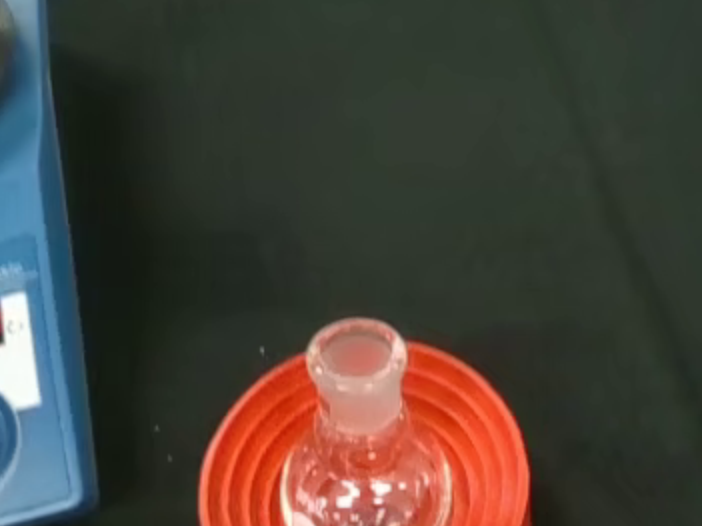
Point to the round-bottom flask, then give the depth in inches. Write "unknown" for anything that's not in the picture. (369,467), 13.5 inches
